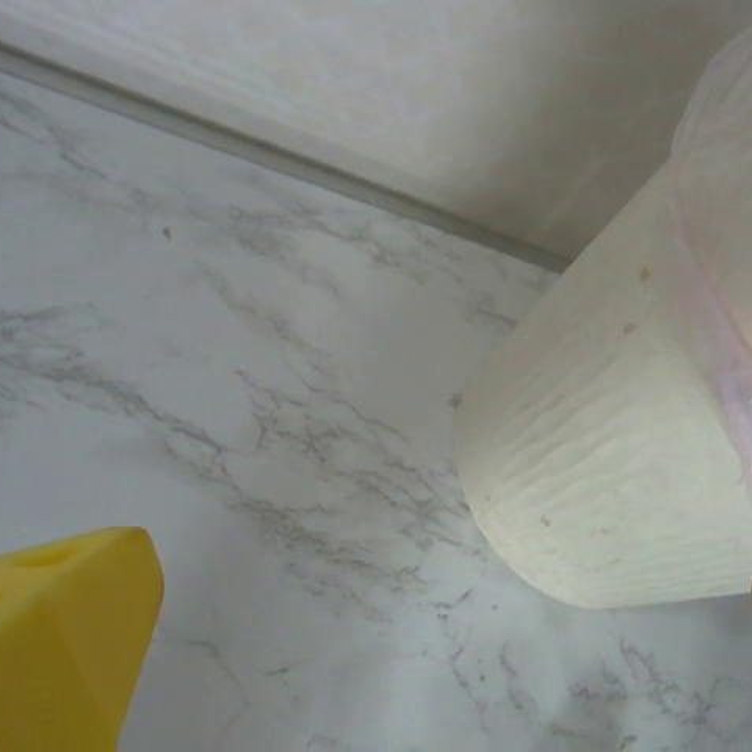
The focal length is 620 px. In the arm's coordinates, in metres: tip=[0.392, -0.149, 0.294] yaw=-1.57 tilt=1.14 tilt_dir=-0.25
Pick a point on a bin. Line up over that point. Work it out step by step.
Bin: at (625, 470)
Where the gripper would land: (188, 686)
Gap right in the picture ≈ 0.160 m
Gap up in the picture ≈ 0.094 m
Picture right, in the arm's axes = (cos(yaw), sin(yaw)) = (cos(-1.57), sin(-1.57)) = (0.001, -1.000)
Picture up, in the arm's axes = (-sin(yaw), cos(yaw)) = (1.000, 0.001)
Move = gap right · picture right + gap up · picture up = 0.160 · (0.001, -1.000) + 0.094 · (1.000, 0.001) = (0.094, -0.160) m
Goal = tip + move = (0.392, -0.149) + (0.094, -0.160) = (0.486, -0.309) m
Distance to move = √(0.094² + (-0.160)²) = 0.186 m
Lined up already (within 0.02 m)? 0.186 ≥ 0.02, so no
